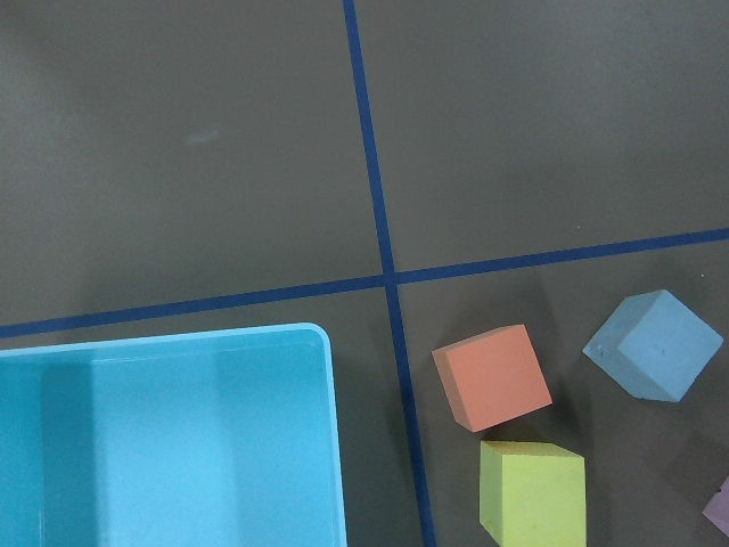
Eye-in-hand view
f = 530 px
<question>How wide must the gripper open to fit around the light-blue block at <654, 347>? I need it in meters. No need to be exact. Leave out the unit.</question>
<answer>0.08</answer>
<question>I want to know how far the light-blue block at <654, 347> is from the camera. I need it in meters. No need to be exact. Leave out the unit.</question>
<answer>0.39</answer>
